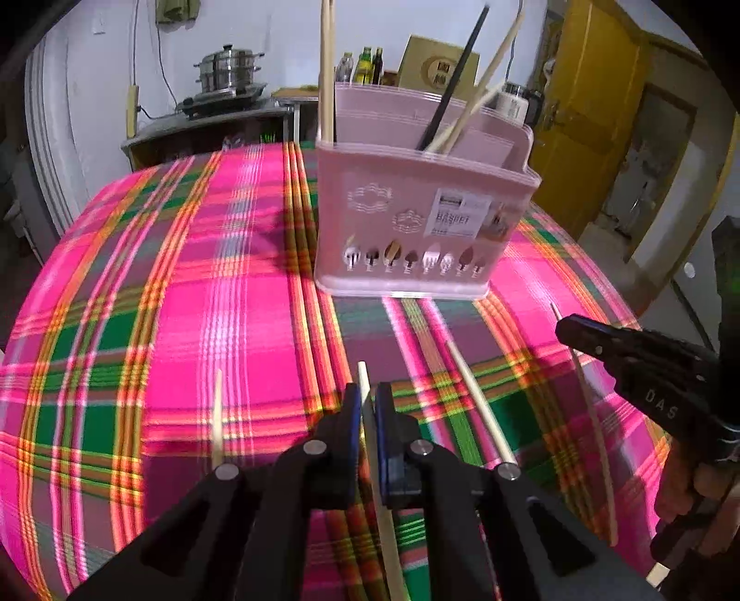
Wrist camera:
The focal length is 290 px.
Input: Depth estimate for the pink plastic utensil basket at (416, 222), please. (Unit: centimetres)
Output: 16.9 centimeters
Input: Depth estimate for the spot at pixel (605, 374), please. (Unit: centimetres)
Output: 18.7 centimeters
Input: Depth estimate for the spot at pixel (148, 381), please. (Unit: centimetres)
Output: 14.3 centimeters
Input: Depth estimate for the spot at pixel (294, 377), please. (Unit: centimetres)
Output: 16.2 centimeters
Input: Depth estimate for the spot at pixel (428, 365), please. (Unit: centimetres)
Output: 17.8 centimeters
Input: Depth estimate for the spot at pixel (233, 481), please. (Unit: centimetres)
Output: 6.1 centimeters
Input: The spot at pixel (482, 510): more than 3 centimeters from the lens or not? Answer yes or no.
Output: Yes
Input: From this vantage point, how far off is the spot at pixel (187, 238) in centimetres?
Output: 23.6 centimeters
